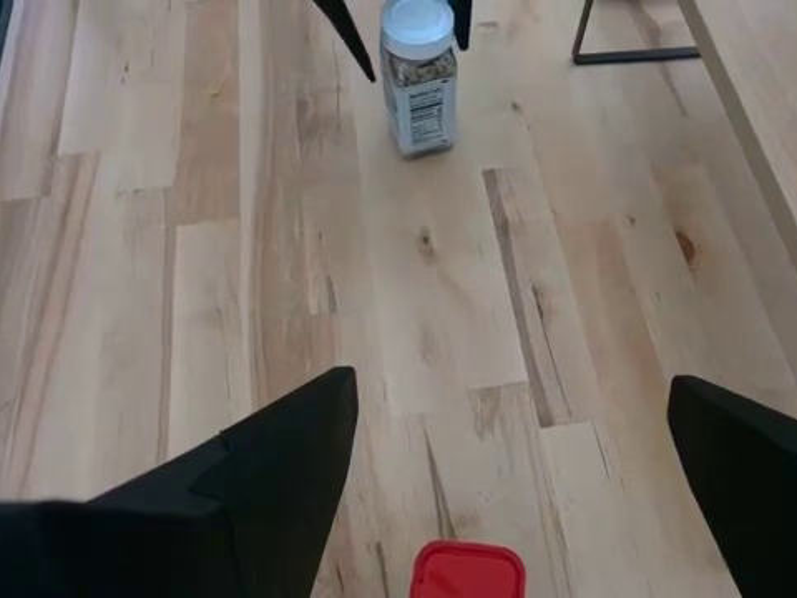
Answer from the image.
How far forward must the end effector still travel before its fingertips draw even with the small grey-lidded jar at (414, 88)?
About 27 cm.
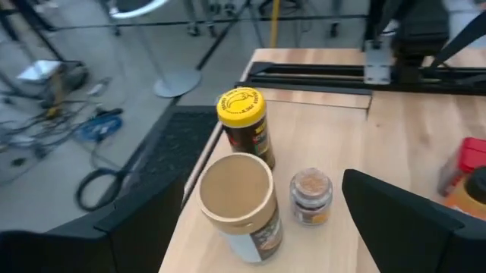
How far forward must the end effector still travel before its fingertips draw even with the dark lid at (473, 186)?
About 16 cm.
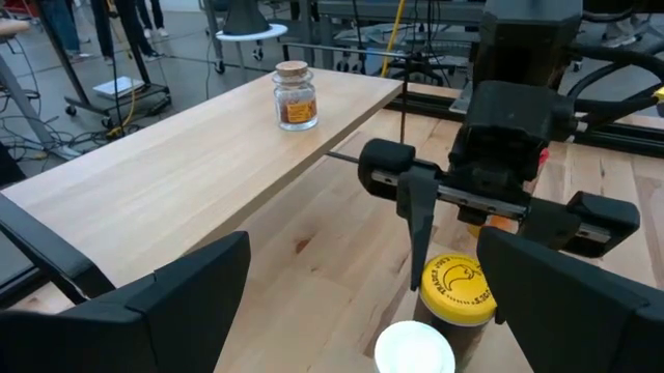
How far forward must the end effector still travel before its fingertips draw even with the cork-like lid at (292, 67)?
About 24 cm.
